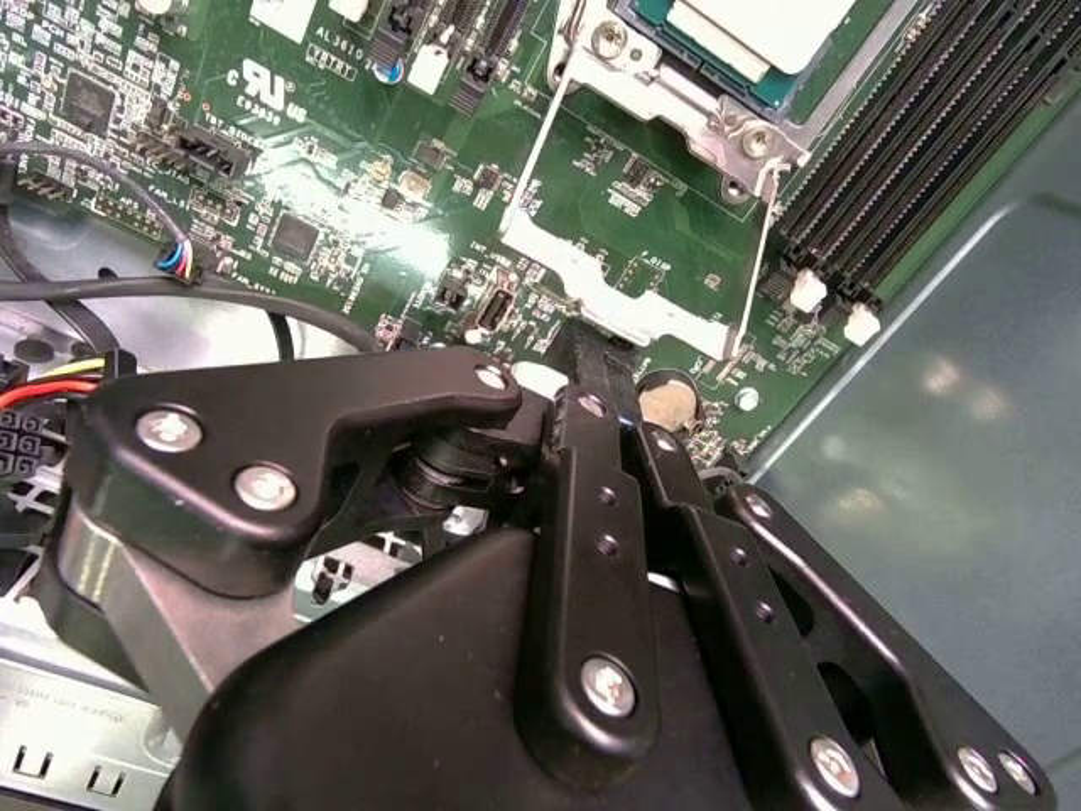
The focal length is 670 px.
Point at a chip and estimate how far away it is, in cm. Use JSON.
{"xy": [88, 105], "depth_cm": 16.9}
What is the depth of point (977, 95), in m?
0.171
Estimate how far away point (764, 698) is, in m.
0.071
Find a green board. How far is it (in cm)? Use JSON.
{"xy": [340, 136], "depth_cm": 17.5}
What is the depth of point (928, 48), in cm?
16.5
